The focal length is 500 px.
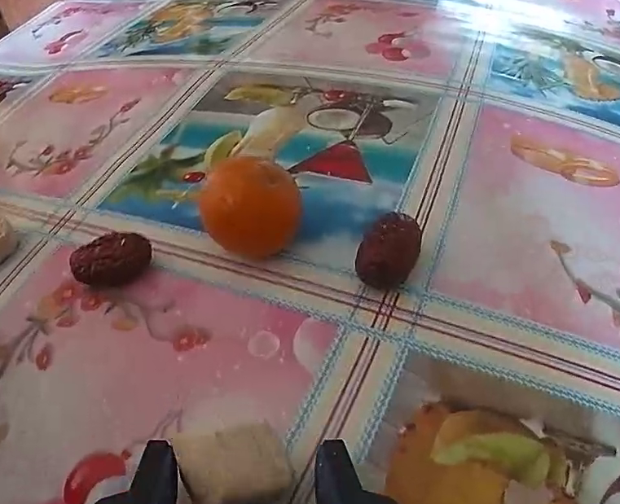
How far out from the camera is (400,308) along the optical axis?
0.521 ft

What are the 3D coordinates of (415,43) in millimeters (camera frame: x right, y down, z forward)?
(70, -135, 300)

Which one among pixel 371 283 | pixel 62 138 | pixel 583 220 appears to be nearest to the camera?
pixel 371 283

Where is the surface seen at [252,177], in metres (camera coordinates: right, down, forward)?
(-0.018, -0.025, 0.164)

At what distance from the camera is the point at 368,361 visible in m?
0.15

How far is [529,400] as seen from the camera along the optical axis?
0.13 metres

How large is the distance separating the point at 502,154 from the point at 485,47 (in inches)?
4.87

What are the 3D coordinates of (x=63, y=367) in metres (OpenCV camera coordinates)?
(-0.082, 0.037, 0.150)

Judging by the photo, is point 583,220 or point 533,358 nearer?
point 533,358

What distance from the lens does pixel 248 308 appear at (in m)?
0.16

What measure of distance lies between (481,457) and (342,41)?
267mm

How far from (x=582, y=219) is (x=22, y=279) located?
0.755 ft

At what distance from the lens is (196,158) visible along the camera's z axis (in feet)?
0.75

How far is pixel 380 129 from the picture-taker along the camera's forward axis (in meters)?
0.23

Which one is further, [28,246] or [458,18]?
[458,18]

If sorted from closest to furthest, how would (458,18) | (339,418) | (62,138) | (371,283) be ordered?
(339,418), (371,283), (62,138), (458,18)

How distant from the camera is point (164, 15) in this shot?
15.53 inches

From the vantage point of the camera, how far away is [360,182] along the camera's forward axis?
0.670 ft

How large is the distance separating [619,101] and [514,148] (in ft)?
0.36

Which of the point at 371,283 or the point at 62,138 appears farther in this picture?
the point at 62,138

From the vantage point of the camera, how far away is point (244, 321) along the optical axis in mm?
159

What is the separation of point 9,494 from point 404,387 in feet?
0.41

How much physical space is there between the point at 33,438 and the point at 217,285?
8.1cm
